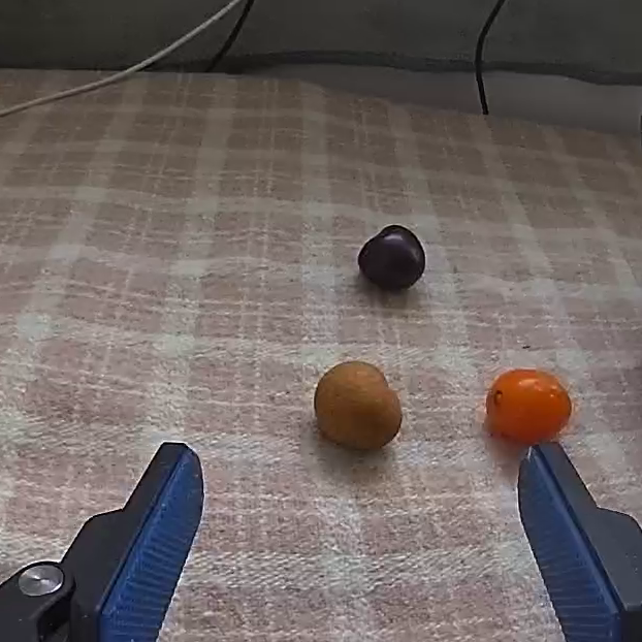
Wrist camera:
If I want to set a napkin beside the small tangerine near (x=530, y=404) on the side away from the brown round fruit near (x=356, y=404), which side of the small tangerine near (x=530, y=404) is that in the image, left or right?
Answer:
right
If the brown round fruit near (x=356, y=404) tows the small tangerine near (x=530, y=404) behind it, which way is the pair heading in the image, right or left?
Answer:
left
